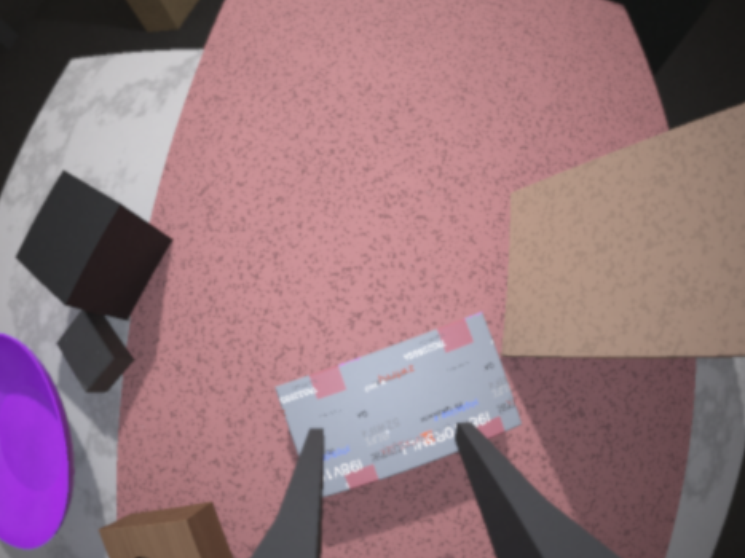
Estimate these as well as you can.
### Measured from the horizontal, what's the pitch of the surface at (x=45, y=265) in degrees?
About 0°.

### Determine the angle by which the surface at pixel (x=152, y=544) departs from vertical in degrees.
About 90°.

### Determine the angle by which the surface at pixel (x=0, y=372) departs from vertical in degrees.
About 57°.

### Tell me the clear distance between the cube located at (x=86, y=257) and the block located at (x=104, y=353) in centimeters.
About 0.6 centimeters.

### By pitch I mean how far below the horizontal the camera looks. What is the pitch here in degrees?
About 77°.

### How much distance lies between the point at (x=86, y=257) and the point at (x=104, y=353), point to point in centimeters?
About 6.0 centimeters.

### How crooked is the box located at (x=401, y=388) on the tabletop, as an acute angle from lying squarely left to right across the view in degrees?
About 20°.

